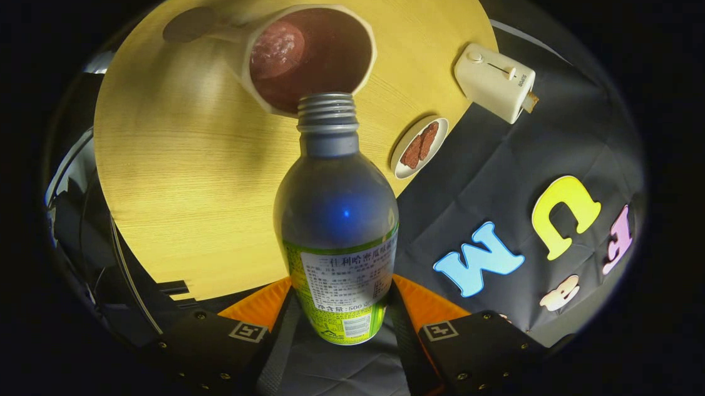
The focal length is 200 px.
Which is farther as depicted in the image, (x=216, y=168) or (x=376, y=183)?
(x=216, y=168)

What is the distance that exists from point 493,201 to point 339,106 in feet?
2.605

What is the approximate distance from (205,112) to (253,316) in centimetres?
21.0

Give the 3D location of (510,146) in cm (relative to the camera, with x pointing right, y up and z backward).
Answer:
(60.5, 22.4, -58.6)

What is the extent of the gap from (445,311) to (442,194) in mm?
746

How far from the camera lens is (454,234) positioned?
0.744 meters

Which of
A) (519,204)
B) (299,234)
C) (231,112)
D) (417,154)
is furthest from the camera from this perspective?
(519,204)

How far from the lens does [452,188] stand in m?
0.735

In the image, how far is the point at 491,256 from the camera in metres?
0.663

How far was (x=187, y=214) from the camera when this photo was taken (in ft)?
0.726

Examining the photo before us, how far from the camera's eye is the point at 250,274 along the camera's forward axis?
0.464 meters

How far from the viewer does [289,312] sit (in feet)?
0.314

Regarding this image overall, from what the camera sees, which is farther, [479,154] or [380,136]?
[479,154]

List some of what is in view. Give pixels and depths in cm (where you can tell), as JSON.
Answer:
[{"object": "desk", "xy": [179, 169], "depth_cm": 17.3}, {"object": "plate", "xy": [419, 146], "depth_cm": 47.2}, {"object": "cup", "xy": [311, 57]}, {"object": "toaster", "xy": [496, 81], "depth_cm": 26.8}, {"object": "bottle", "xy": [337, 213], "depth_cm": 7.8}]

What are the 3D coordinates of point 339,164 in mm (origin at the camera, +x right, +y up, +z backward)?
(-6, 16, -84)

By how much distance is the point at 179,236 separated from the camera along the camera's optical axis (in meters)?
0.234

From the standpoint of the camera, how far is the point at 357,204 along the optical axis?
0.080 meters

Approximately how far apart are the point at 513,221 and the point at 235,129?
0.885 m
